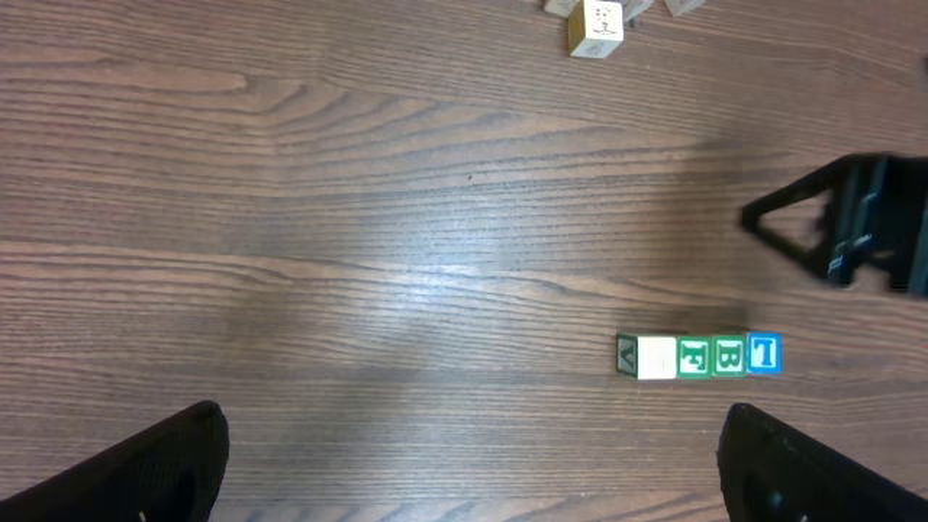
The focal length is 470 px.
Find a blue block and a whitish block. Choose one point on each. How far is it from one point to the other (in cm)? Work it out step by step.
Blue block: at (764, 342), depth ~ 35.2 cm
Whitish block: at (595, 22), depth ~ 34.2 cm
Difference in the image plane ~ 27.0 cm
Depth difference = 35.2 - 34.2 = 1.0 cm
Straight-line distance = sqrt(difference in the image plane**2 + depth difference**2) = sqrt(27.0**2 + 1.0**2) = 27.0 cm
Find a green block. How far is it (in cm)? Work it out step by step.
Location: (693, 347)
Opposite edges: (695, 337), (695, 379)
Span in pixels = 379 - 337 = 42 px
True span ~ 3.0 cm
Distance from the camera = focal length * true span / span in pixels = 470 * 3.0 / 42 = 33.6 cm
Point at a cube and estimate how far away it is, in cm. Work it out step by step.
Location: (645, 353)
Opposite edges: (618, 356), (676, 356)
Span in pixels = 676 - 618 = 58 px
True span ~ 4.0 cm
Distance from the camera = focal length * true span / span in pixels = 470 * 4.0 / 58 = 32.4 cm
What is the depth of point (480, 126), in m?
0.35
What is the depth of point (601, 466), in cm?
35.0
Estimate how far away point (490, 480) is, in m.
0.33
